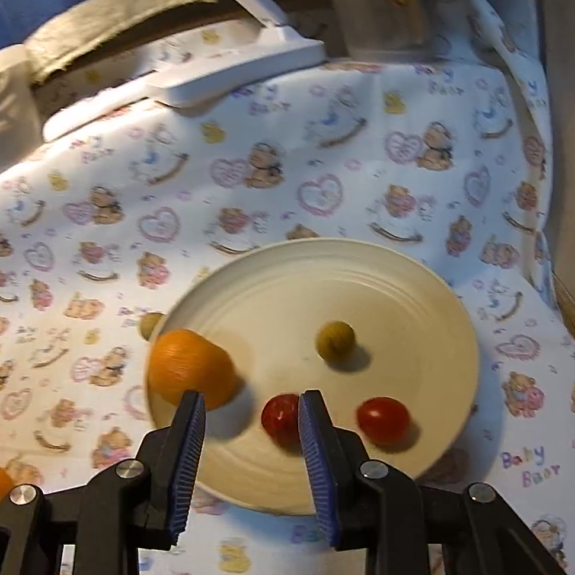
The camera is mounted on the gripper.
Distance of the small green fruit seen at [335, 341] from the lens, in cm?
The distance from the camera to the small green fruit seen at [335, 341] is 20.6 centimetres.

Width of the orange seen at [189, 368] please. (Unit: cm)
The physical width of the orange seen at [189, 368] comes out to 5.3 centimetres.

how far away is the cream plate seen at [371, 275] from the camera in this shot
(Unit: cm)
Seen from the camera, the cream plate seen at [371, 275] lies at a depth of 24.4 centimetres.

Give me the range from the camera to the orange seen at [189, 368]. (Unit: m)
From the viewpoint of this photo, the orange seen at [189, 368] is 0.181 metres away.

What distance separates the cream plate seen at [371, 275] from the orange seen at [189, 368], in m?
The distance of the cream plate seen at [371, 275] from the orange seen at [189, 368] is about 0.142 metres.

